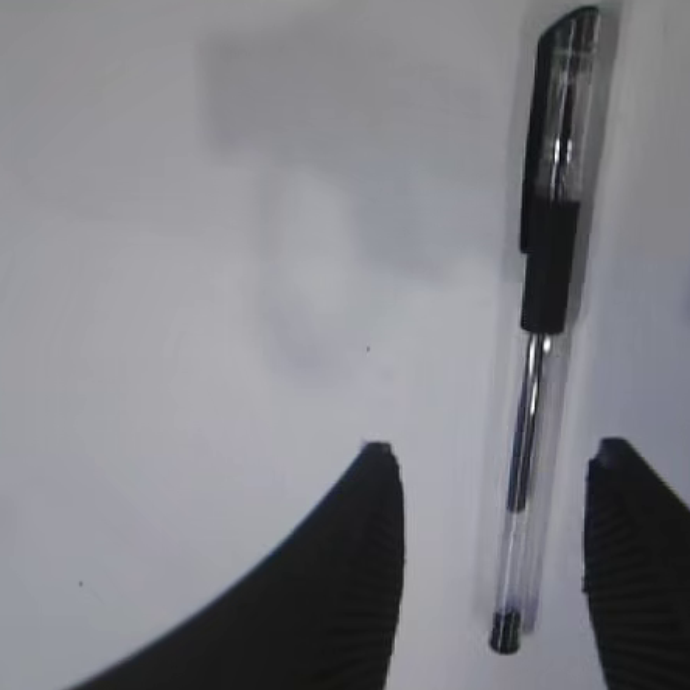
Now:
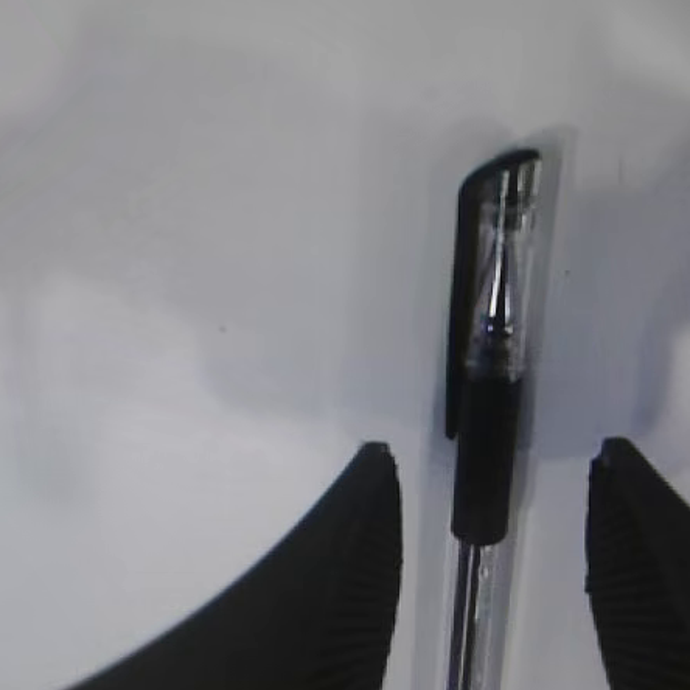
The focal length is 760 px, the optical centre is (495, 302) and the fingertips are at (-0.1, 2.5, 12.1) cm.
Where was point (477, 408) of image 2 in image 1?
[542, 225]
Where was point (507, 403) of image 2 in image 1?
[566, 219]
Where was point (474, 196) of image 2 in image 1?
[548, 44]
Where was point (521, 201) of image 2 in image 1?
[583, 47]
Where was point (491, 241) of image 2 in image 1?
[560, 82]
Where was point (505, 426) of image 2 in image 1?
[565, 239]
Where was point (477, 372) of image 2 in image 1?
[545, 191]
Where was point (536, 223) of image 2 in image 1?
[595, 66]
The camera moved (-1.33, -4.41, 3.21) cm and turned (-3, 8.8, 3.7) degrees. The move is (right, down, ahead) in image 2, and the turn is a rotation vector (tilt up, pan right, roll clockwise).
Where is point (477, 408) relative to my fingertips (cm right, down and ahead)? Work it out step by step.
Match in image 1: (542, 225)
Lens distortion: small
Without the rotation = (542, 225) rotated by (3, -8.8, -3.7) degrees = (419, 185)
Disparity in y = 185 − 408 = -223 px
Pixels from centre = 185 − 302 = -117 px
Depth = (focal length × move down − pixels from centre × move ahead) / disparity = (760 × (-4.41) − (-117) × 3.21) / (-223) = (-3351.6 − (-375.57)) / (-223) = -2976.03 / (-223) = 13.3 cm
Right of the camera = (x − centre x) × depth / focal length = (477 − 495) × 13.3 / 760 = -0.3 cm
Down from the camera = (y − centre y) × depth / focal length = (408 − 302) × 13.3 / 760 = 1.9 cm
Offset = (right, down, depth) − fingertips = (-0.3, 1.9, 13.3) − (-0.1, 2.5, 12.1) = (-0.2, -0.6, 1.2) cm
Between the fingers? maybe
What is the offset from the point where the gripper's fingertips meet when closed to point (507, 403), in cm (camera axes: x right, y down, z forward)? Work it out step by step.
Match in image 1: (566, 219)
Lens distortion: small
Without the rotation = (566, 219) rotated by (3, -8.8, -3.7) degrees = (442, 178)
Disparity in y = 178 − 403 = -225 px
Pixels from centre = 178 − 302 = -124 px
Depth = (focal length × move down − pixels from centre × move ahead) / disparity = (760 × (-4.41) − (-124) × 3.21) / (-225) = (-3351.6 − (-398.04)) / (-225) = -2953.56 / (-225) = 13.1 cm
Right of the camera = (x − centre x) × depth / focal length = (507 − 495) × 13.1 / 760 = 0.2 cm
Down from the camera = (y − centre y) × depth / focal length = (403 − 302) × 13.1 / 760 = 1.7 cm
Offset = (right, down, depth) − fingertips = (0.2, 1.7, 13.1) − (-0.1, 2.5, 12.1) = (0.3, -0.8, 1.0) cm
Between the fingers? maybe
